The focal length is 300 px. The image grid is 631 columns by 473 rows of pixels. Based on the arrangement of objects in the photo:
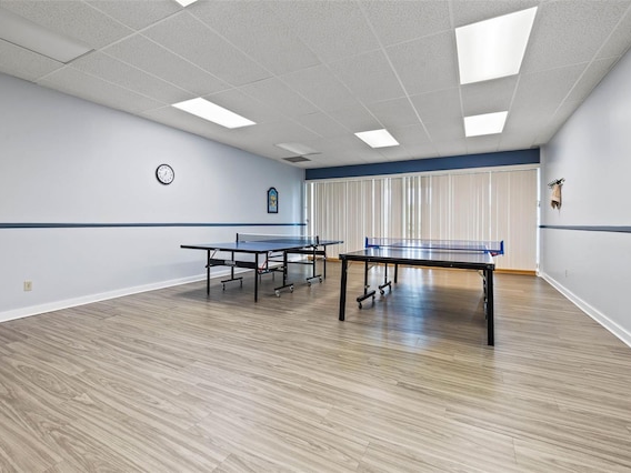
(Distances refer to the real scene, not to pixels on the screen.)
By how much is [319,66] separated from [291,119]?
163 centimetres

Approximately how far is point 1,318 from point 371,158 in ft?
21.7

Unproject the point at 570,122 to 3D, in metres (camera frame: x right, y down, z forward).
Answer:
(3.60, -1.61, 4.07)

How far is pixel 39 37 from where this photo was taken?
2638 mm

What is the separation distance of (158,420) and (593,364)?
2.91 metres

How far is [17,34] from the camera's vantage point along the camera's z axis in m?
2.62

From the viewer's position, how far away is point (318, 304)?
12.5 ft

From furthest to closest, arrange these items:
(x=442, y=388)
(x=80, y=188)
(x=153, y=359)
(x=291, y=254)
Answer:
(x=291, y=254) > (x=80, y=188) > (x=153, y=359) > (x=442, y=388)

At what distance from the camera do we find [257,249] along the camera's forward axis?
3766 mm

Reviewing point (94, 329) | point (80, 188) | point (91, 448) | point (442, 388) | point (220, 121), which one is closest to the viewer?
point (91, 448)

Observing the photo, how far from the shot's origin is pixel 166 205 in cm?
497

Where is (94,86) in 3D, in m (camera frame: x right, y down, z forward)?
(-2.55, -1.74, 3.54)

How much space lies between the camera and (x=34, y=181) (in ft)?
11.6

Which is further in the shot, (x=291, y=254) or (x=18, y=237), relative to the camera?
(x=291, y=254)

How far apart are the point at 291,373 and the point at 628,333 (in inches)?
112

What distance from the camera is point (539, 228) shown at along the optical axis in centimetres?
588

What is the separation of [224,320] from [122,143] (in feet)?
10.1

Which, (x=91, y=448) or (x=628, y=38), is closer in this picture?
(x=91, y=448)

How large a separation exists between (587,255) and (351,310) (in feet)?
9.26

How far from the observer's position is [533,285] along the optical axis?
4.85 m

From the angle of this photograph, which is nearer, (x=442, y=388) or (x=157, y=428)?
(x=157, y=428)

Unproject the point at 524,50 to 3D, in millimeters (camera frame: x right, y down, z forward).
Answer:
(1869, -1657, 2584)

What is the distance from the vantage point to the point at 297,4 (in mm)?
2143
